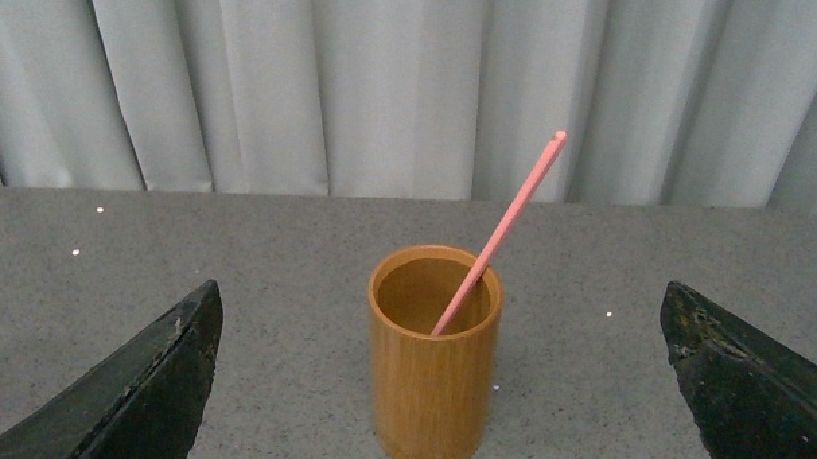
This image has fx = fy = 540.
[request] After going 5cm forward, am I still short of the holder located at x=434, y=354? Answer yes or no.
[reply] yes
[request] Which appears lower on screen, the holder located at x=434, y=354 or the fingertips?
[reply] the holder located at x=434, y=354
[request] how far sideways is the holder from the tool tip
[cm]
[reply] right by 1.7cm
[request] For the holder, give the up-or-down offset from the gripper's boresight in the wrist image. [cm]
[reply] down by 16.0cm
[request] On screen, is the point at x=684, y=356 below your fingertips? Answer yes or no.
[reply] yes
